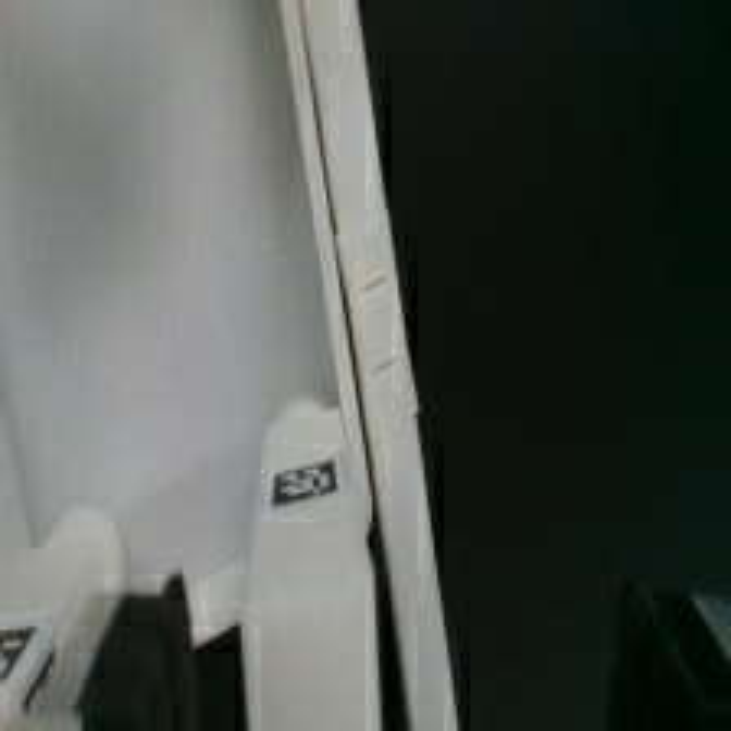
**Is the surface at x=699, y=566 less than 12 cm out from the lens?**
no

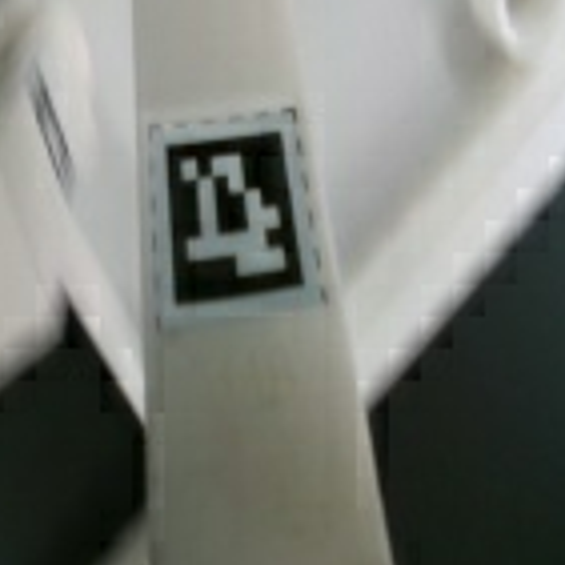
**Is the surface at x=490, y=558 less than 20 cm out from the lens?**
no

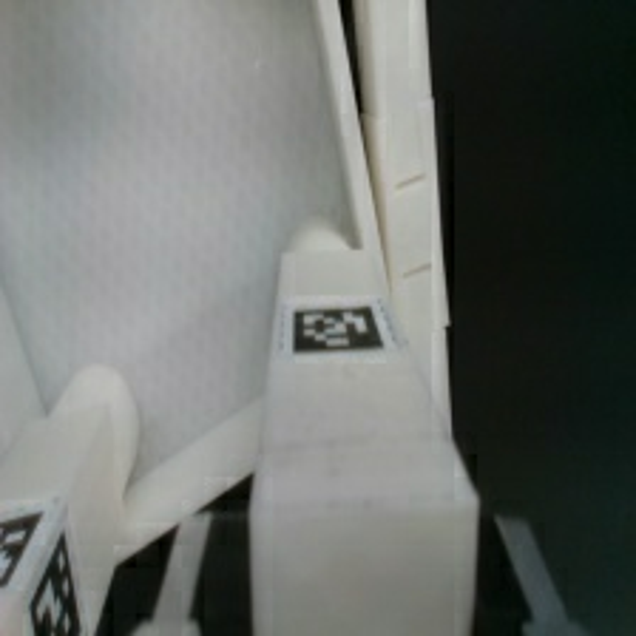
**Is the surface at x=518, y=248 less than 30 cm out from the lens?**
yes

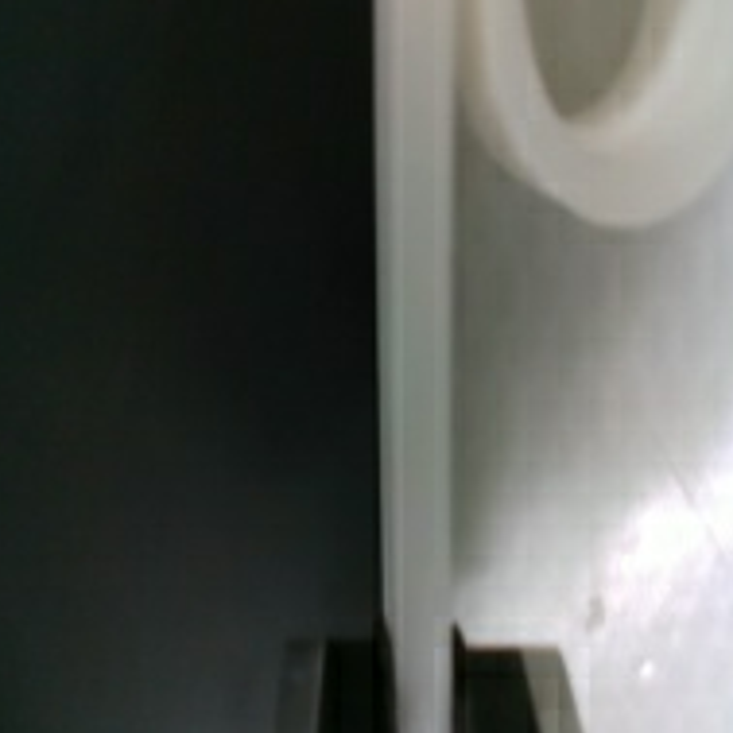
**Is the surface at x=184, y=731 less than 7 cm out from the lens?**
no

